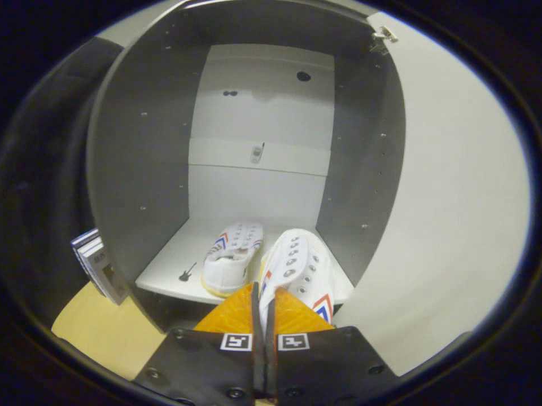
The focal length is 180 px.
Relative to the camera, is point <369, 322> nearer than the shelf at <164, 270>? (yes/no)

yes

